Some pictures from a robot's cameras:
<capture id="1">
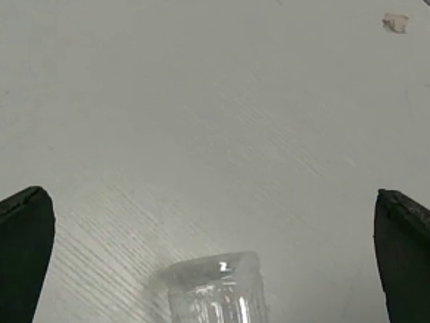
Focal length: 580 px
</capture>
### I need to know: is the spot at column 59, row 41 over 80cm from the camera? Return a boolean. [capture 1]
False

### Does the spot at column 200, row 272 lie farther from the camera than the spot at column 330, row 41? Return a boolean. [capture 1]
False

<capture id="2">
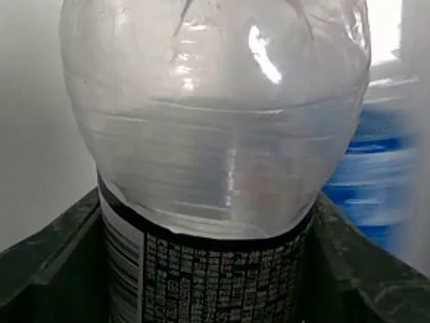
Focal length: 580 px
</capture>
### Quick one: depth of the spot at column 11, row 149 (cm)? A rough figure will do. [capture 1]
41cm.

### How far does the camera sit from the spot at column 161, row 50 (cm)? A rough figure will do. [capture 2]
11cm.

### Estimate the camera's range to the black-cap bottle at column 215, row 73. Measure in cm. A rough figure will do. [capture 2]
11cm.

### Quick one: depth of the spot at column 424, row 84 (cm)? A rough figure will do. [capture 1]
55cm.

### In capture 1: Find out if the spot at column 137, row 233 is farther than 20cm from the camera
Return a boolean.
True

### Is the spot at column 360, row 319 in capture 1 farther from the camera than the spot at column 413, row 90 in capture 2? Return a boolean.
True

